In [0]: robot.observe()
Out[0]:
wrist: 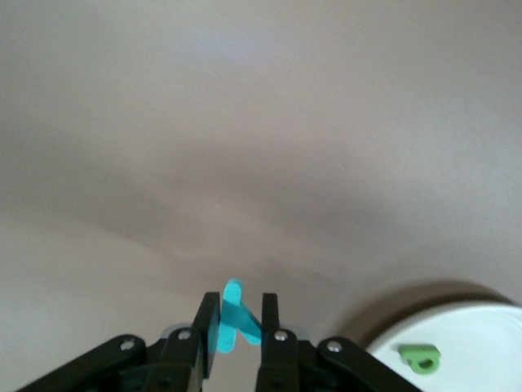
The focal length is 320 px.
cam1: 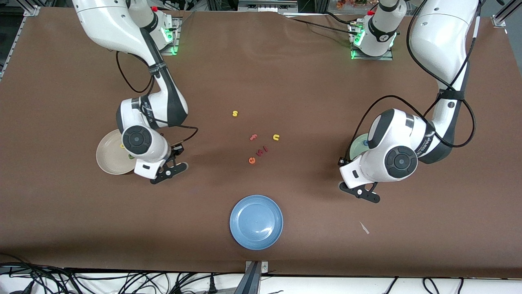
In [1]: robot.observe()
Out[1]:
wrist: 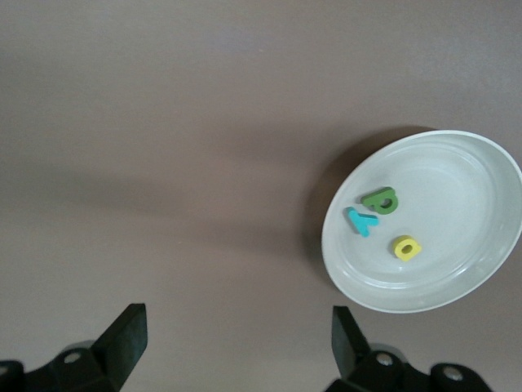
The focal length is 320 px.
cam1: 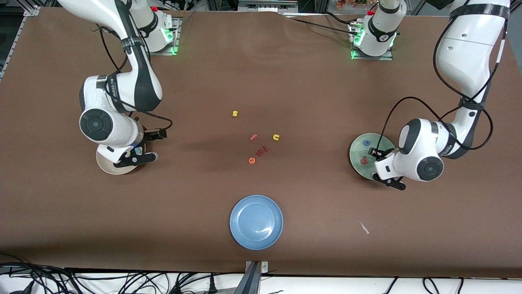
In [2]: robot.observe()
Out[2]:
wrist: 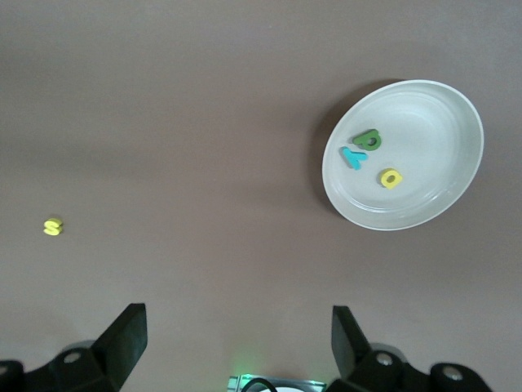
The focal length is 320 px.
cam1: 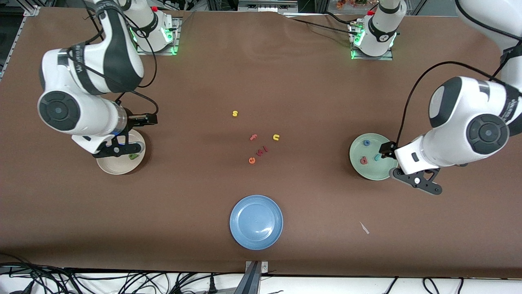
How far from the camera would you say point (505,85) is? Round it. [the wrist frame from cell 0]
approximately 20cm
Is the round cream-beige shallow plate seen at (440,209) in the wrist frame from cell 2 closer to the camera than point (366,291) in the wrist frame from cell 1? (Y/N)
N
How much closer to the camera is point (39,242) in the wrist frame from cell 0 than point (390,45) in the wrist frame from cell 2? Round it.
13cm
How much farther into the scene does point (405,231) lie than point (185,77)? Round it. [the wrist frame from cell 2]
approximately 10cm
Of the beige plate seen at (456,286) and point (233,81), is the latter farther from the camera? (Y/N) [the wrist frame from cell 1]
N
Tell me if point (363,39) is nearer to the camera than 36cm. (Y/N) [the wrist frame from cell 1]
Y
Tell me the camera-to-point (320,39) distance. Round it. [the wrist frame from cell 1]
approximately 26cm
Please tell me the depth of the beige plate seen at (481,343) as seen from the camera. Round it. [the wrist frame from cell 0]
approximately 26cm
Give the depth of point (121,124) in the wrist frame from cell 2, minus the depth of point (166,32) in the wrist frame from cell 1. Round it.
14cm
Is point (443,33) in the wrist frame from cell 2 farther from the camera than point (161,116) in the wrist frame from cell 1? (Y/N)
Y
